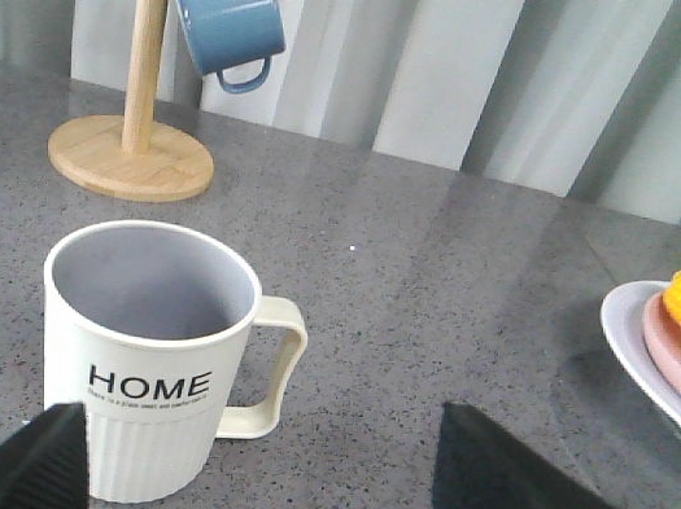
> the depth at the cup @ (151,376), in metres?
0.222
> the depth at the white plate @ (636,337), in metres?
0.416
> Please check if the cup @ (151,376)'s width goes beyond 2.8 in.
Yes.
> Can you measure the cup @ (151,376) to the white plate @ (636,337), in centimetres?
34.0
